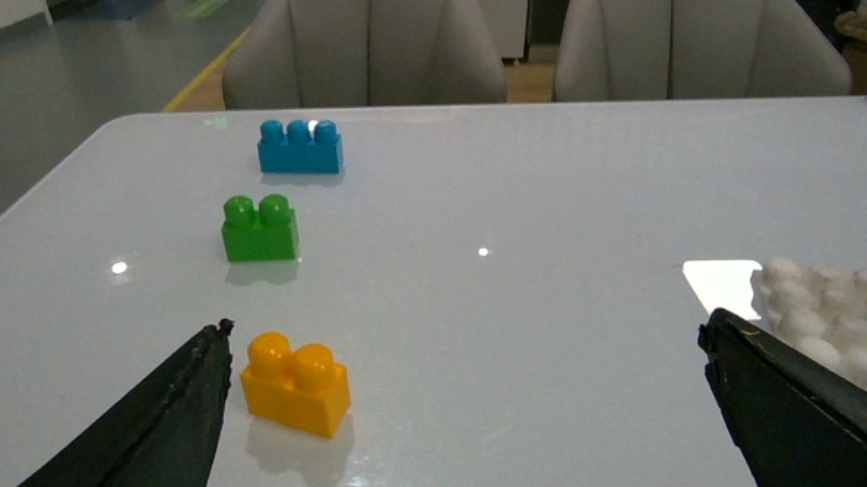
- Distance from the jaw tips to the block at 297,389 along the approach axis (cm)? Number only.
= 17.9
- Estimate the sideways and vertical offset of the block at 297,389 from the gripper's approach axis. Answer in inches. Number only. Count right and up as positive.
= -2.9, -8.8
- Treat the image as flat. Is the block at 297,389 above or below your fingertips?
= below
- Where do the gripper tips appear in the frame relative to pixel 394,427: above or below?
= above
